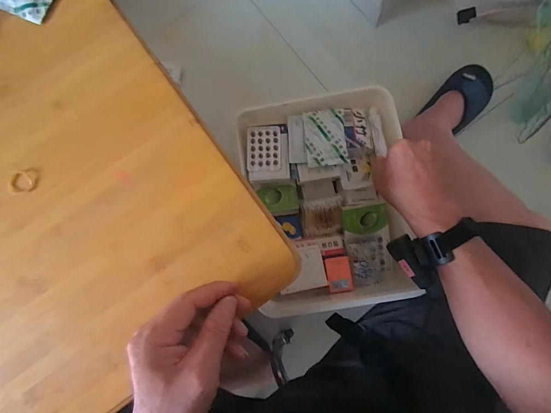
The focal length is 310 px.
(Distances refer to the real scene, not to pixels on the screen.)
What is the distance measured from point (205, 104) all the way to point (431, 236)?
0.826 m

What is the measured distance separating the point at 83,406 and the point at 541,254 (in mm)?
579

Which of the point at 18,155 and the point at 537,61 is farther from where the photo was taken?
the point at 537,61

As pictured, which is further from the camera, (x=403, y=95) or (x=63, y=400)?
(x=403, y=95)

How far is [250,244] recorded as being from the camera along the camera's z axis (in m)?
0.333

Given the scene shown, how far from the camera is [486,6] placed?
2.780ft

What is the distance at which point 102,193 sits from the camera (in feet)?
1.150

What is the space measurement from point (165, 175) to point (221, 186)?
0.065 m

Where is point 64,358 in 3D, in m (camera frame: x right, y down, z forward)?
(-0.223, 0.161, 0.330)

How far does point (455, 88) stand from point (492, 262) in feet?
2.084

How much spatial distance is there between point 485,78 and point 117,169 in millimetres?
921

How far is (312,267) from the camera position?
533 mm

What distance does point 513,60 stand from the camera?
0.860 metres

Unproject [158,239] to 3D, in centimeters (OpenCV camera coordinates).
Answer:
(-12.9, 3.6, 34.3)

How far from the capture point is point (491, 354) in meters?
0.318

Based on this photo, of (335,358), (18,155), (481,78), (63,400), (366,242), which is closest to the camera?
(63,400)

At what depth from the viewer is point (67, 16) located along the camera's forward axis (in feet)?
1.279

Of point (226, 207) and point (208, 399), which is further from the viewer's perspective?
point (226, 207)

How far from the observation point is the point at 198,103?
0.977m

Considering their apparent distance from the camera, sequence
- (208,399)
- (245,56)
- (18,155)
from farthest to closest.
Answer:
(245,56), (18,155), (208,399)

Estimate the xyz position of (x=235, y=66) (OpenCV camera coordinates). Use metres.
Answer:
(-0.125, -0.441, 0.982)

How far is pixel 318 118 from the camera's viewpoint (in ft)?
1.734

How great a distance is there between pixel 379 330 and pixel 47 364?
419mm
